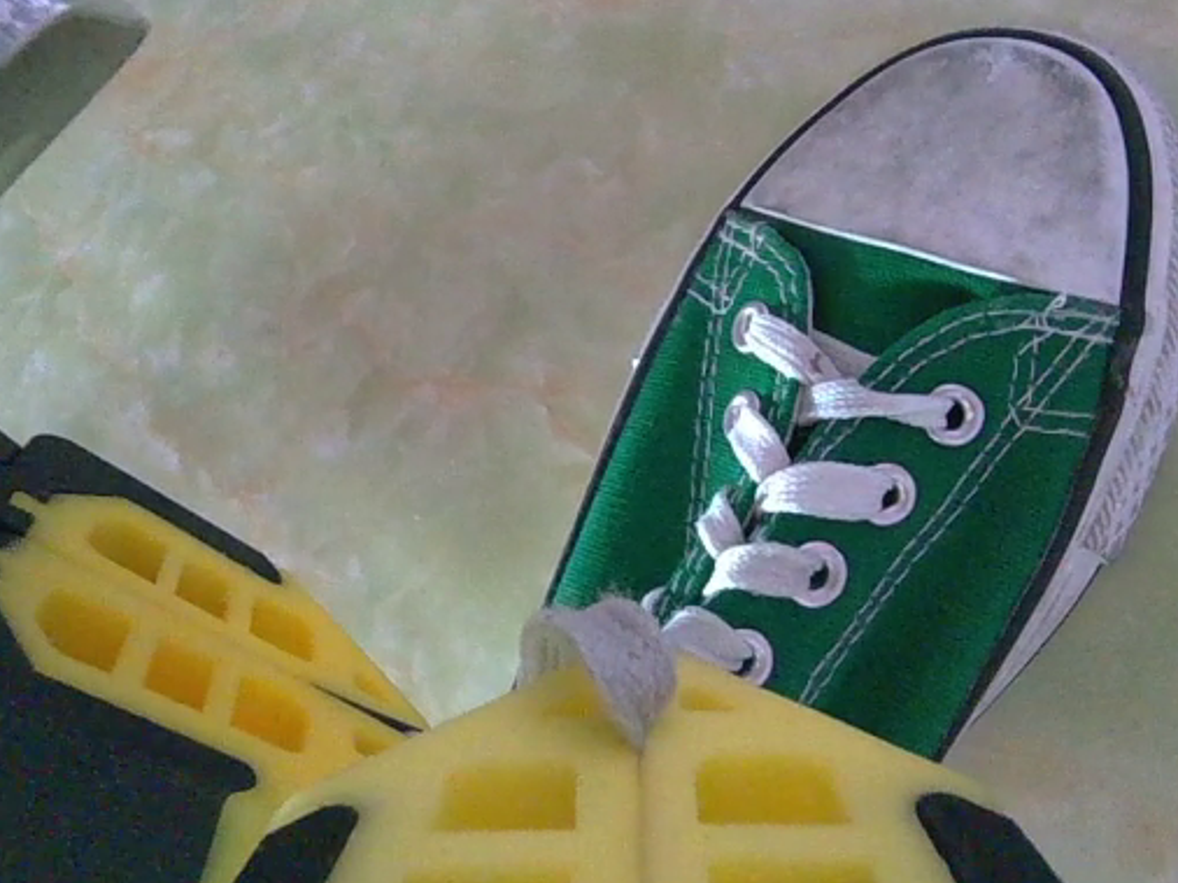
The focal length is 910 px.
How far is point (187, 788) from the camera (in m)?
0.091
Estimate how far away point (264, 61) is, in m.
0.318
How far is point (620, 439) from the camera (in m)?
0.178
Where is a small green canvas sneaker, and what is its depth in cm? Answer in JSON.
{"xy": [883, 448], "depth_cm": 14.1}
